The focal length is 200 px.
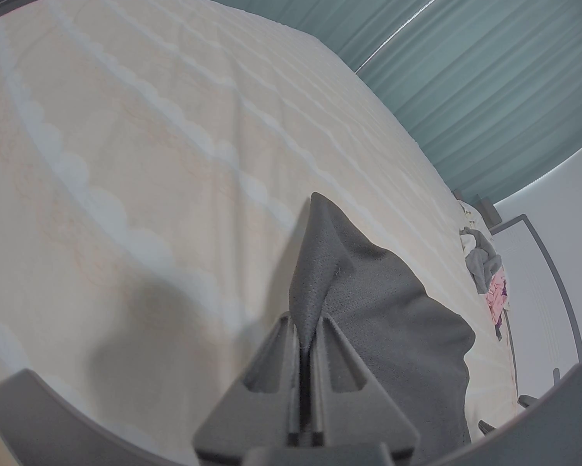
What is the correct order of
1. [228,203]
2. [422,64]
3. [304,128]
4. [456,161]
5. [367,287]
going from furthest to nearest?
[456,161], [422,64], [304,128], [367,287], [228,203]

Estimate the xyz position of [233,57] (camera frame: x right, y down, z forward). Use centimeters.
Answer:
(-7.8, -21.9, 19.4)

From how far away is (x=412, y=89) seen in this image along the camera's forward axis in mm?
1043

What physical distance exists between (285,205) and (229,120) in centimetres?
8.4

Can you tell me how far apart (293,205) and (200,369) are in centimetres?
11.8

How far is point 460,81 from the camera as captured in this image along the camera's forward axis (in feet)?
2.78

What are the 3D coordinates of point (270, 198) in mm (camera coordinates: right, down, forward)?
(-15, -24, 140)

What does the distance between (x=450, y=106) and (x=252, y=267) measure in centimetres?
172.3

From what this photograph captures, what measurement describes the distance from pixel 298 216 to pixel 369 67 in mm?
1535

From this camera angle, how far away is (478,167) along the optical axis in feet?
3.94

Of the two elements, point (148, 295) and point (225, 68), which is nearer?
point (148, 295)

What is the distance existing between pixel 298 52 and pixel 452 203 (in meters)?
0.99

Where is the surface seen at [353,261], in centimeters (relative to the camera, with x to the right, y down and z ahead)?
(4.7, 2.2, 14.7)

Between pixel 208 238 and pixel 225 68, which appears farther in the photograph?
pixel 225 68

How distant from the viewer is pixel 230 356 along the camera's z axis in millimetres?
83

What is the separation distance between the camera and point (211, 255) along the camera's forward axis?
9.9 cm

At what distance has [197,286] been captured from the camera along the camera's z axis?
88 mm

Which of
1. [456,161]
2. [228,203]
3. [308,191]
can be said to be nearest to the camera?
[228,203]

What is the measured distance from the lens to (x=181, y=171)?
0.10 m

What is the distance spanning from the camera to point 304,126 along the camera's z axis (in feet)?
0.71

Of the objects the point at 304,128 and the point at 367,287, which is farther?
the point at 304,128

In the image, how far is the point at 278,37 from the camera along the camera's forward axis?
37.4cm

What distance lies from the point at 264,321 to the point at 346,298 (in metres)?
0.06
